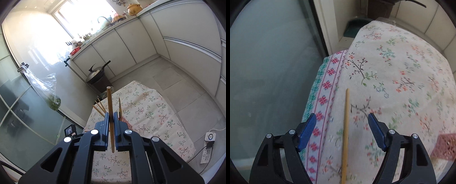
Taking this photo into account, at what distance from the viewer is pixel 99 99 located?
3.898 feet

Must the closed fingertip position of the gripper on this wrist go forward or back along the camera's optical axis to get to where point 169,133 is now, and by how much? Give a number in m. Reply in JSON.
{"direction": "forward", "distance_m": 0.158}

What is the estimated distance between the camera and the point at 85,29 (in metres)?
1.412

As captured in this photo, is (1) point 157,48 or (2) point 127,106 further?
(1) point 157,48

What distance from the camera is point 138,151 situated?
0.054 meters

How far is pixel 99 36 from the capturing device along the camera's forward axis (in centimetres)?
102.5

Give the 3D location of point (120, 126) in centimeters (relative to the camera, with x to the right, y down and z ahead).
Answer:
(1.0, 3.6, 9.3)

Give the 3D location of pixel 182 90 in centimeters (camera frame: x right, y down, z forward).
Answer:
(66.7, -3.5, 61.7)

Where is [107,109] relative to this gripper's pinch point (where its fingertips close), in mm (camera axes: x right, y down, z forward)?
(-32, 82, 529)

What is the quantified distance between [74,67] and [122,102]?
1008mm

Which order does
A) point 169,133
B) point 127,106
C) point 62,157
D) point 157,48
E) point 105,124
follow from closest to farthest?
point 62,157, point 105,124, point 169,133, point 127,106, point 157,48

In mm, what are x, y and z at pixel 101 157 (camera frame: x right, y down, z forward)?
(-58, 355, 391)

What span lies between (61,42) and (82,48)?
1.559 ft

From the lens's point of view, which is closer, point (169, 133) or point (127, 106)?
point (169, 133)

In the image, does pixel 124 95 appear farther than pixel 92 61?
No

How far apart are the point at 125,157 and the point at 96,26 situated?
199.3cm

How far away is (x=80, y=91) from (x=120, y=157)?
3.125 feet

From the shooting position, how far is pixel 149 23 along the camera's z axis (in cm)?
72.2

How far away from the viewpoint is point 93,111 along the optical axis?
757mm

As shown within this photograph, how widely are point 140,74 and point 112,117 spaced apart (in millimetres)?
1213

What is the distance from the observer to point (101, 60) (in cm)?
125.5

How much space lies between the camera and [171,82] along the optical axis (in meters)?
0.754

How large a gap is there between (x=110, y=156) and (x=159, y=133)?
271 mm

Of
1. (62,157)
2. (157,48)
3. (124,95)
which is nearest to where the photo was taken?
(62,157)

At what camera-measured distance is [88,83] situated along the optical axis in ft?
3.745

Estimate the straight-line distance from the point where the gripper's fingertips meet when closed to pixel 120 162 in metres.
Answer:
0.349

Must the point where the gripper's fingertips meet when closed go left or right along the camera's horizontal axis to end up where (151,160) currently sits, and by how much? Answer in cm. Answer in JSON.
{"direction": "right", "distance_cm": 3.3}
